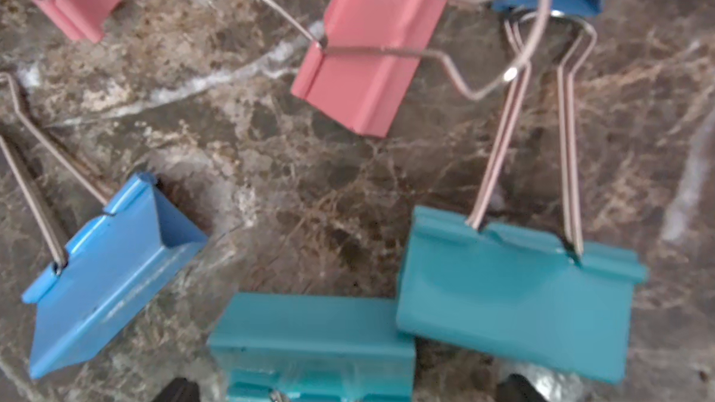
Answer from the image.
Operator: To push the blue binder clip at (133, 248) toward the teal binder clip at (502, 289), which side of the blue binder clip at (133, 248) does my hand go on, right or left, from the camera's view?
Robot: Left.
Operator: If the blue binder clip at (133, 248) were shoved sideways into the teal binder clip at (502, 289), which side of the blue binder clip at (133, 248) would take the hit, left or right, as the camera sees it?
Robot: Right.
